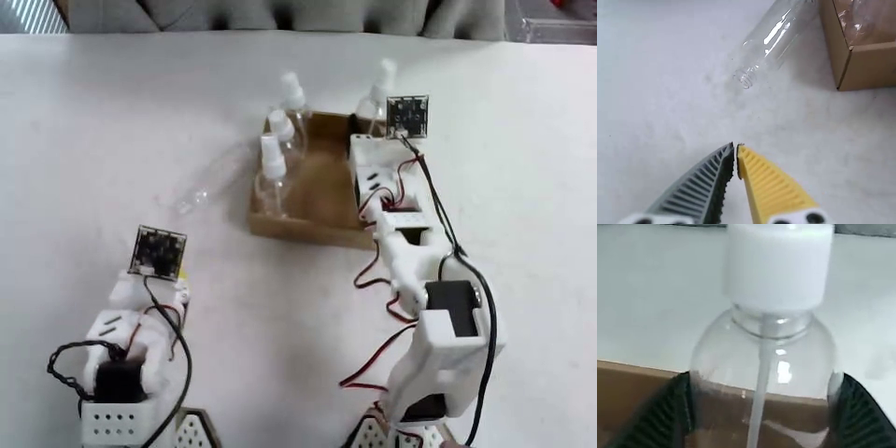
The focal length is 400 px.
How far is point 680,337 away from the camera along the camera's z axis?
257 mm

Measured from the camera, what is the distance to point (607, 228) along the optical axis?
355 mm

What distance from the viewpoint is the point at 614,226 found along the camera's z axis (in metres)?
0.356

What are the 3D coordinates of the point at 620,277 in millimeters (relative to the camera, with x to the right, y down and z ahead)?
(-95, -45, 306)

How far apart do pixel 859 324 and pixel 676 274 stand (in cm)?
14.3

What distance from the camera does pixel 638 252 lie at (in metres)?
0.329

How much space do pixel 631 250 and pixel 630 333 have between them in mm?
99

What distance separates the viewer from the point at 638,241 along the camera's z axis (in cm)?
34.0

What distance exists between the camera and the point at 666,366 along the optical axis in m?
0.240

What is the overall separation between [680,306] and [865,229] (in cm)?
14.9

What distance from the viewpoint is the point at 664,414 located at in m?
0.109

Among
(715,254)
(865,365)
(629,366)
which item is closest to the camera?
(629,366)

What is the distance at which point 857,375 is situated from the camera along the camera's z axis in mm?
221

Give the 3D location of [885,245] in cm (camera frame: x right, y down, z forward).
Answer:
(11.0, -7.2, 31.0)

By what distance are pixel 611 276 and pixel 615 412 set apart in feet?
0.496

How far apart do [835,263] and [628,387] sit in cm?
18.9

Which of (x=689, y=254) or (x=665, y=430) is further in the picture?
(x=689, y=254)

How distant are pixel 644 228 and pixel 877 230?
197 millimetres

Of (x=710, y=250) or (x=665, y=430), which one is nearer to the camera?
(x=665, y=430)

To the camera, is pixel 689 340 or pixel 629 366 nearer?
pixel 629 366

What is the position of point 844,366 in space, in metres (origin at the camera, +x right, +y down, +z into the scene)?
(0.057, 0.017, 0.227)

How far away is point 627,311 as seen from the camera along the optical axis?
0.278 meters

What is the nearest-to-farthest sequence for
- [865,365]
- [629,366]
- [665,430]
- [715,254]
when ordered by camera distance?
1. [665,430]
2. [629,366]
3. [865,365]
4. [715,254]
